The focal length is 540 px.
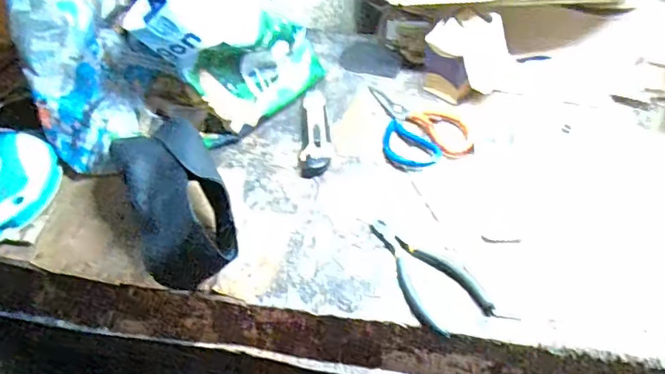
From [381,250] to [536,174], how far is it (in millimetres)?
206

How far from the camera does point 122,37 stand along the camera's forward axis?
26.20 inches

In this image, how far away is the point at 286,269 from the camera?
0.562 meters

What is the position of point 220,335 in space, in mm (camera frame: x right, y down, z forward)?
(-120, 160, 579)

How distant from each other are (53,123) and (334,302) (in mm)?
411

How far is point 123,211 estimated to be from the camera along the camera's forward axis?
622mm

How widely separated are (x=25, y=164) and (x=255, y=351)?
35.1 centimetres

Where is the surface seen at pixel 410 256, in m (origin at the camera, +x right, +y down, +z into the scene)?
(0.080, 0.071, 0.551)

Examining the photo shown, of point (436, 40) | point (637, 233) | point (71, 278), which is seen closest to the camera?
point (637, 233)

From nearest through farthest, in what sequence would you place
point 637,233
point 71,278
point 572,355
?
point 572,355
point 637,233
point 71,278

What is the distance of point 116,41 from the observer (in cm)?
66.1

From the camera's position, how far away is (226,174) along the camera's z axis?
0.660m

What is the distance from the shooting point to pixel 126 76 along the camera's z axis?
67.4 cm

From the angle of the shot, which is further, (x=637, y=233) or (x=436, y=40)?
(x=436, y=40)

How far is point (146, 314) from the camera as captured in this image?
0.582 m

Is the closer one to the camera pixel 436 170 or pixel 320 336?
pixel 320 336

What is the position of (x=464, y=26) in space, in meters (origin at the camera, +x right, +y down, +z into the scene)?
(0.169, -0.205, 0.688)

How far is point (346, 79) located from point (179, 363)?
1.723ft

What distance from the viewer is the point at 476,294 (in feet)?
1.692

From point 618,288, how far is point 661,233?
82 mm

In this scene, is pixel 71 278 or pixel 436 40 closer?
pixel 71 278

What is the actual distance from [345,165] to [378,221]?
0.102 meters

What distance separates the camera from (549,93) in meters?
0.713
